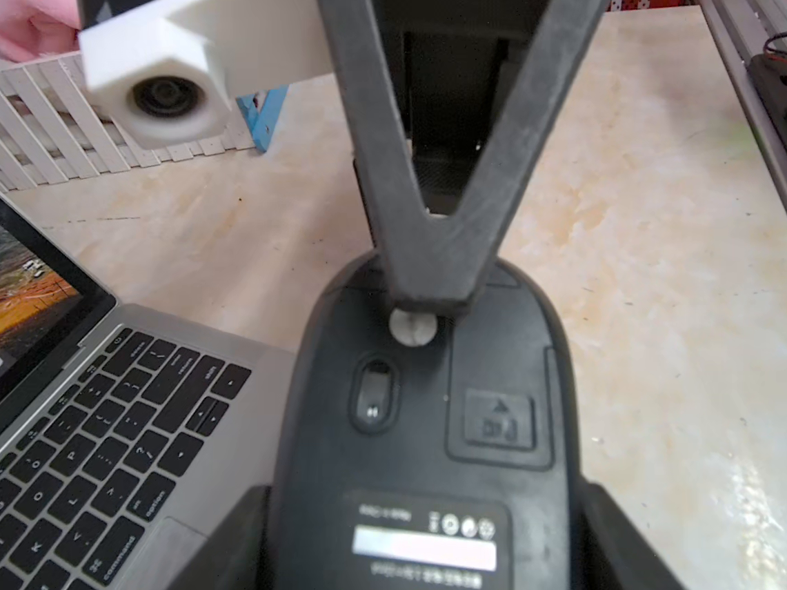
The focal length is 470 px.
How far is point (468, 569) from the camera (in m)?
0.071
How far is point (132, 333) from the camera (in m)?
0.274
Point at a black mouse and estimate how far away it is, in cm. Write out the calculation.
Pixel: (423, 450)
Edge pixels: (276, 464), (578, 464)
Size in the image = 578 - 276 = 302 px
Physical size ≈ 5.2 cm
Depth = focal length × physical size / size in the image = 470 × 5.2 / 302 = 8.1 cm
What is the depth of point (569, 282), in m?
0.259
